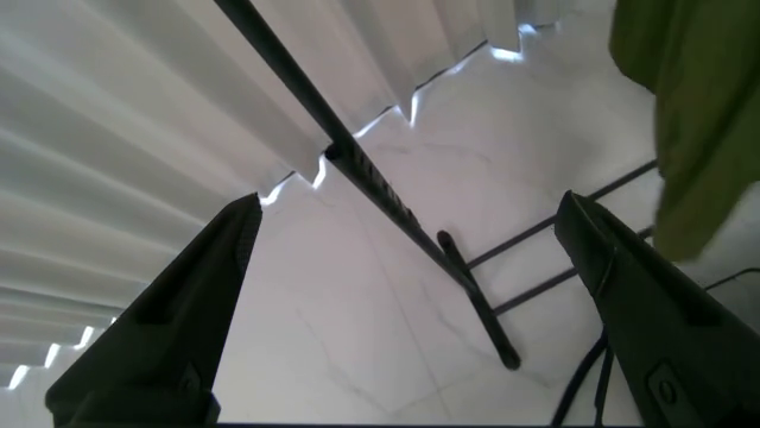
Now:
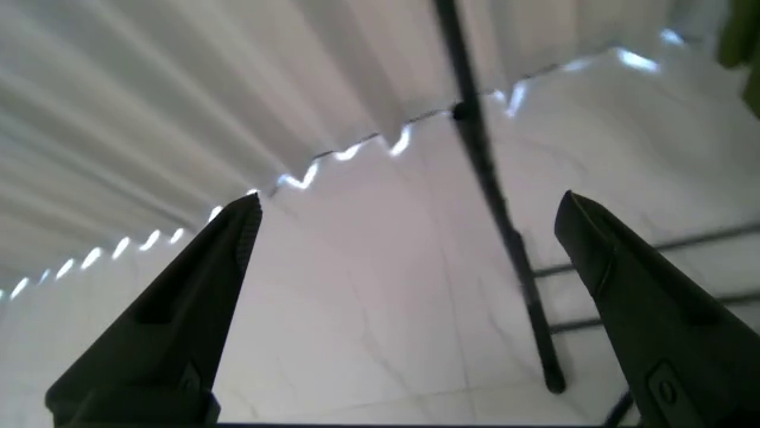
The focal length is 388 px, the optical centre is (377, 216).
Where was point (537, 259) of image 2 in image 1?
[467, 252]
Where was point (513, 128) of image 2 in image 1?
[417, 137]
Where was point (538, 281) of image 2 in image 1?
[473, 271]
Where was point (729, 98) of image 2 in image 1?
[584, 71]
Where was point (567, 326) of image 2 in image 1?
[508, 305]
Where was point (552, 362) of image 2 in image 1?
[504, 342]
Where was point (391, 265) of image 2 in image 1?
[338, 294]
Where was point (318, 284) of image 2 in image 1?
[272, 333]
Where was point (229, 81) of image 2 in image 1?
[129, 156]
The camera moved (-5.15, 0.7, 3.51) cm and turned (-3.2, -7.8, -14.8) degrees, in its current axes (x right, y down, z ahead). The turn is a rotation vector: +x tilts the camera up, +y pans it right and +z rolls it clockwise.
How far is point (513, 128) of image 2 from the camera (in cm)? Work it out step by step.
Match in image 1: (417, 137)
Lens distortion: small
Without the rotation = (417, 137) rotated by (3.2, 7.8, 14.8) degrees = (494, 132)
Shift in x = 494 - 513 = -19 px
Pixels from centre = 494 - 377 = 117 px
Depth = (focal length * move right - pixels from centre * move ahead) / shift = (388 * (-5.15) - 117 * 3.51) / (-19) = (-1998.2 - 410.67) / (-19) = -2408.87 / (-19) = 126.8 cm
